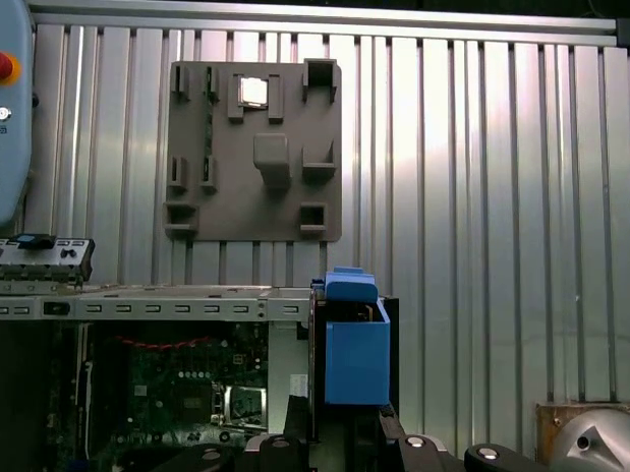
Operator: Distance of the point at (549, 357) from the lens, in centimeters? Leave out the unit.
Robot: 48
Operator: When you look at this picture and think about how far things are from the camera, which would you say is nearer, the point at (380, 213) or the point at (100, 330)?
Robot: point at (100, 330)
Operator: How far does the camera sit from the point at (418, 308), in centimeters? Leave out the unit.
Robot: 48
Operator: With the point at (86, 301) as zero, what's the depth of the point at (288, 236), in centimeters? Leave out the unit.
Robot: 17
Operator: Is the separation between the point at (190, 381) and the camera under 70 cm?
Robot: yep
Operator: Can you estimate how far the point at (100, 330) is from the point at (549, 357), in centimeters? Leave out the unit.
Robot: 50
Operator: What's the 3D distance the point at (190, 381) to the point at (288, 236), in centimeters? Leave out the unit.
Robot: 20
